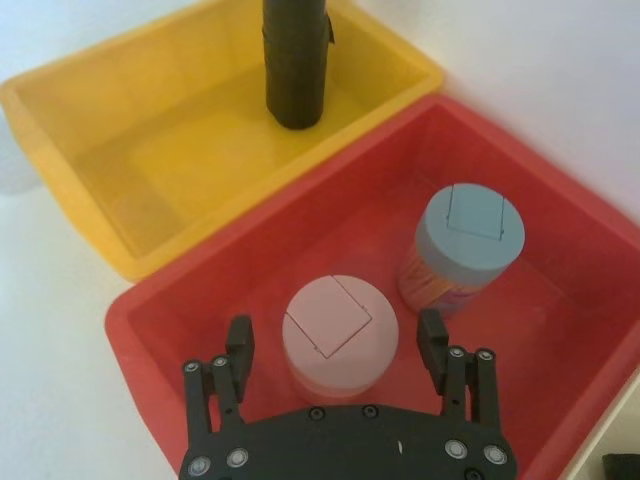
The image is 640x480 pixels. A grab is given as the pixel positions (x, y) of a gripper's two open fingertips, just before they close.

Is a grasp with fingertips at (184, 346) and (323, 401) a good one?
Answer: No

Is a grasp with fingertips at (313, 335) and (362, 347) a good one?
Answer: No

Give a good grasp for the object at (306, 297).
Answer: [[267, 326], [409, 364]]

